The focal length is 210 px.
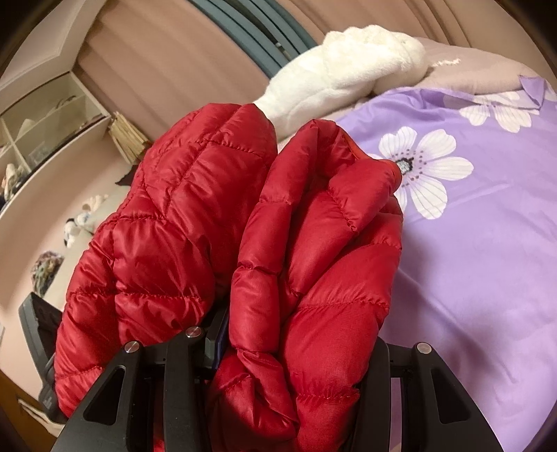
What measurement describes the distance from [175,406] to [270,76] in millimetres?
1403

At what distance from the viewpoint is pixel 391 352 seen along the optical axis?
0.071 m

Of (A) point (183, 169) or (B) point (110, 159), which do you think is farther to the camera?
(B) point (110, 159)

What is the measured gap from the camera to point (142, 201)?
91 millimetres

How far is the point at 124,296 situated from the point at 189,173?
0.228 feet

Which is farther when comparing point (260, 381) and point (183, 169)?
point (183, 169)

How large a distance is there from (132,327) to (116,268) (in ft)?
0.101

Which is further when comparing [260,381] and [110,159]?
[110,159]

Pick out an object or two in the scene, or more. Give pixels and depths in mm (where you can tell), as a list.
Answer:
- white plush toy [348,70]: 371 mm
- bedcover [470,261]

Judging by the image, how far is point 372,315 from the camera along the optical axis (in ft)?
0.210

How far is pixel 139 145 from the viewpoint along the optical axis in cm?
125.0

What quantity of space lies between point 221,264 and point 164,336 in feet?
0.151

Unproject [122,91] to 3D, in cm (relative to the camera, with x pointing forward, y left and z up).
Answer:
(104.5, 122.8, 115.5)

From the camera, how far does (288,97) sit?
0.484m

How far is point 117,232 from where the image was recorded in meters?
0.085

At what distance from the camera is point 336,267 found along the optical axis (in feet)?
0.254

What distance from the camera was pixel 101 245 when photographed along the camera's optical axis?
8.7 centimetres

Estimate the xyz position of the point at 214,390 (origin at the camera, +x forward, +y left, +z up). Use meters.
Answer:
(0.059, 0.022, -0.053)
